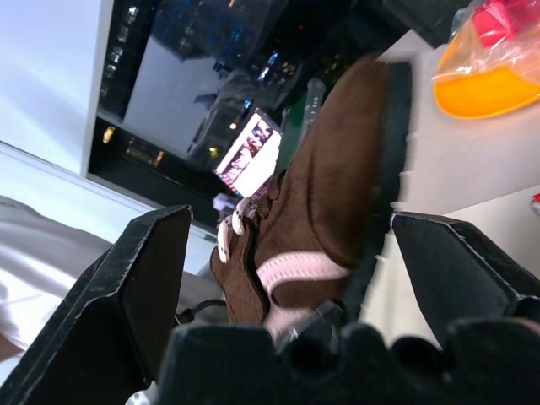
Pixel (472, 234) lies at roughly 71 mm from the camera.
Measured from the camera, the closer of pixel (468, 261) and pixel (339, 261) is pixel (468, 261).
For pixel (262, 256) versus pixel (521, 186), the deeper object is pixel (521, 186).
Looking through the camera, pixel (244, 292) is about 144 mm away.
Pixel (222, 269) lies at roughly 163 mm from the camera.
